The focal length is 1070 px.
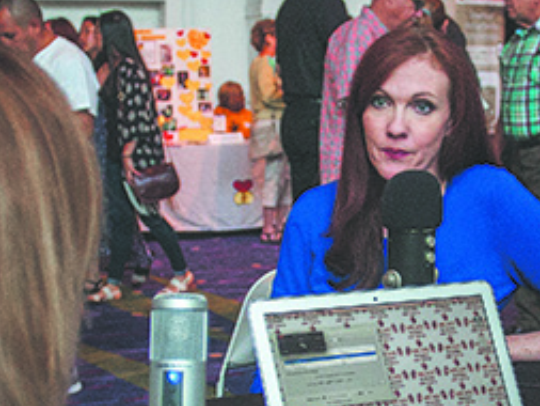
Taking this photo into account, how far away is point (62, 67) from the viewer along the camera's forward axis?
5231mm

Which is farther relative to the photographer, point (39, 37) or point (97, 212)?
point (39, 37)

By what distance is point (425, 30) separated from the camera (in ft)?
7.74

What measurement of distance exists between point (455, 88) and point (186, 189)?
6515 millimetres

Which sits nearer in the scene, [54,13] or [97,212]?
[97,212]

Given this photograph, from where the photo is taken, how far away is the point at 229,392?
2.33 metres

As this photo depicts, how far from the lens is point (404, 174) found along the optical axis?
156 centimetres

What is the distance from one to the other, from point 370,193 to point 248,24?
837 centimetres

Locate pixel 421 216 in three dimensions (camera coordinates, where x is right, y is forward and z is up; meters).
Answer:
(0.22, 1.56, -0.02)

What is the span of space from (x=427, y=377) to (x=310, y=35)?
348 centimetres

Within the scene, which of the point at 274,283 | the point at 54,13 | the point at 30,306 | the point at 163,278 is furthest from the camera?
the point at 54,13

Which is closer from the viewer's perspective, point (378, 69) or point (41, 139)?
point (41, 139)

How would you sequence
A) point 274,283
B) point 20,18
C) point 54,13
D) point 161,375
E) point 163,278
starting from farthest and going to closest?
point 54,13, point 163,278, point 20,18, point 274,283, point 161,375

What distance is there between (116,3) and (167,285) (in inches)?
194

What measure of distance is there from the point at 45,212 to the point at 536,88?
4427 mm

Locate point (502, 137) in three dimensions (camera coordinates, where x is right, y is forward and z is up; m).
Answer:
(1.16, 5.26, 0.33)

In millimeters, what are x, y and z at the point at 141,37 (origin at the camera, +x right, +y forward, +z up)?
(-1123, 9613, 1461)

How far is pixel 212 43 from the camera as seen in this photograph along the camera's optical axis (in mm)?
10572

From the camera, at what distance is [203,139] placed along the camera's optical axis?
965 cm

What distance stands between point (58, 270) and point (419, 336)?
33.7 inches

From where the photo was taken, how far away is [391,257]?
1.62 metres

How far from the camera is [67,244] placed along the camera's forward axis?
760mm

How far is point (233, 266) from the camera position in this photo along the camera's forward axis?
7199 millimetres
